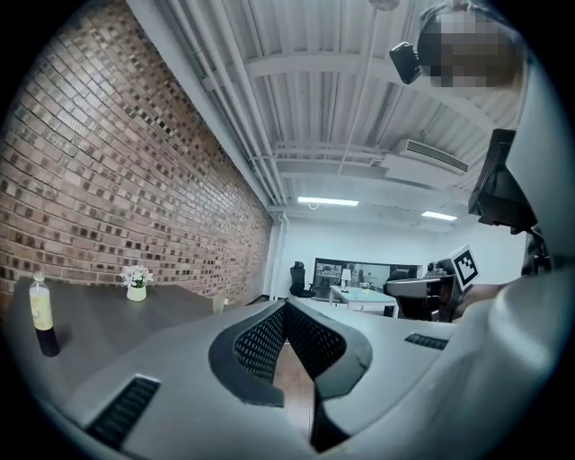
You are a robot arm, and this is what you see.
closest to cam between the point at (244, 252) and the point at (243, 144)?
point at (243, 144)
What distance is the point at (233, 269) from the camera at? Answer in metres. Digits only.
2.07
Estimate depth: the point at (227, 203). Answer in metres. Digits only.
1.77
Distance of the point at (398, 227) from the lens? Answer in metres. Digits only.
3.53
